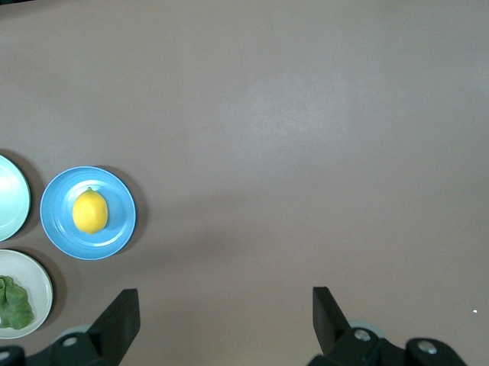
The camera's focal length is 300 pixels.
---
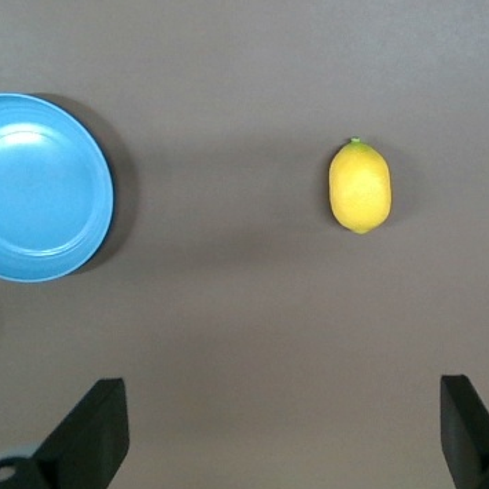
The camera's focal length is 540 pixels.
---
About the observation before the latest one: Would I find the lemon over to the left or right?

left

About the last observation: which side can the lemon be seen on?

right

